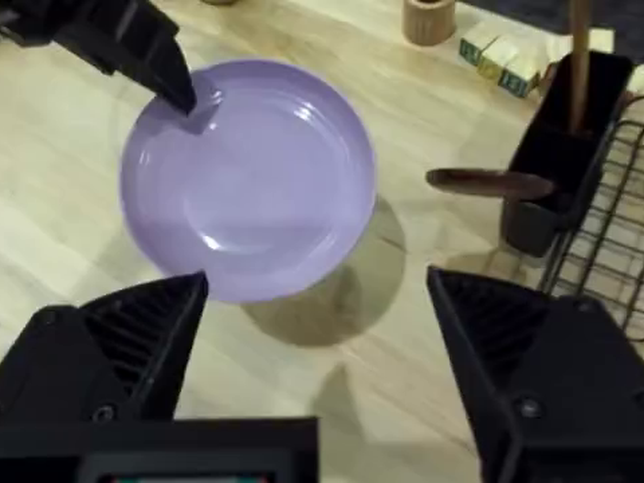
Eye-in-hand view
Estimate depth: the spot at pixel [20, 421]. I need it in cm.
It's roughly 11.1 cm from the lens.

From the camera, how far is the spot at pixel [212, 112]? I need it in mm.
The spot at pixel [212, 112] sits about 362 mm away.

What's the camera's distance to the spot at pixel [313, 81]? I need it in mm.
Depth: 353 mm.

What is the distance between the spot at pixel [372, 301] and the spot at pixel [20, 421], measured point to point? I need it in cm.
It comes to 39.3 cm.

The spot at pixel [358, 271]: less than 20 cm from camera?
No.

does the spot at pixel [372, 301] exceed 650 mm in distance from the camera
No.

